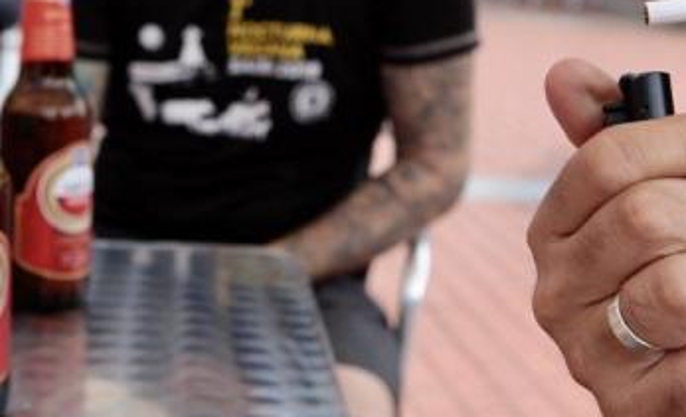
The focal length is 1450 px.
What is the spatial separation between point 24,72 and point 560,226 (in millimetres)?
918

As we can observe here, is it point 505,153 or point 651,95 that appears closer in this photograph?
point 651,95

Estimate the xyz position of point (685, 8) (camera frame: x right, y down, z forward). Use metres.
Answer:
(0.25, -0.14, 1.04)

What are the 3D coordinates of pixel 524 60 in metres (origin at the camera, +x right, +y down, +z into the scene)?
(1.50, -1.23, 11.98)

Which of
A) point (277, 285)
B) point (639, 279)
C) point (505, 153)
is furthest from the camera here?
point (505, 153)

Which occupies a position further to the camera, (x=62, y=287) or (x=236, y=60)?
(x=236, y=60)

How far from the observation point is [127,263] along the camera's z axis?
7.00 feet

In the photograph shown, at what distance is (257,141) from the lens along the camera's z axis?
103 inches

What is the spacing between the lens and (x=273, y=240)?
8.69 feet

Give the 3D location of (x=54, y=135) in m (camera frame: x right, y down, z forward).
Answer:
(-0.36, -0.09, 1.82)

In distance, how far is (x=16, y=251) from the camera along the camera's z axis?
5.86ft

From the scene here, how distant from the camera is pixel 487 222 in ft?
20.7

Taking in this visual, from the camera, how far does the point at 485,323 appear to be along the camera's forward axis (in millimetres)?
4987

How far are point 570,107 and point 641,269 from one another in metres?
0.17

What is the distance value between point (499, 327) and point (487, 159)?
109 inches

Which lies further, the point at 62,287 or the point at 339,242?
the point at 339,242

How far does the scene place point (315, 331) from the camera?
6.12 ft

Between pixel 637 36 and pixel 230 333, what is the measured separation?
42.8 feet

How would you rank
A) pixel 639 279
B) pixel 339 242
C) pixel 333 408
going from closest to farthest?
pixel 639 279 → pixel 333 408 → pixel 339 242

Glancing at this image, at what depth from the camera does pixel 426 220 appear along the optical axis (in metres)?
2.74

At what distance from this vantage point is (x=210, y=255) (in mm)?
2209

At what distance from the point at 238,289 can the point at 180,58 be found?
0.74 meters

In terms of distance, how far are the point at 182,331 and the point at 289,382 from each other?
222 mm
